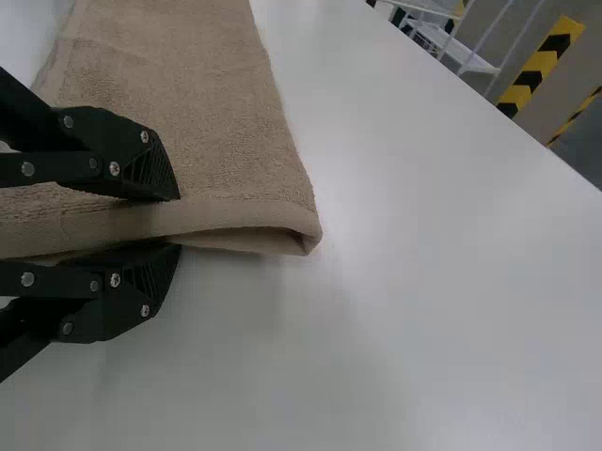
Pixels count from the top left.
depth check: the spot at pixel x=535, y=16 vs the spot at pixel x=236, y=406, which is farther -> the spot at pixel x=535, y=16
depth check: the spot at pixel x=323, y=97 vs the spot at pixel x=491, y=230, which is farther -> the spot at pixel x=323, y=97
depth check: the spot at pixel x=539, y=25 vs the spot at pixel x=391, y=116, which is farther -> the spot at pixel x=539, y=25
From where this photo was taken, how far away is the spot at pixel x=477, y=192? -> 34.2 cm
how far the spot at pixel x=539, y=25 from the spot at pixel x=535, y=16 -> 5.0 cm
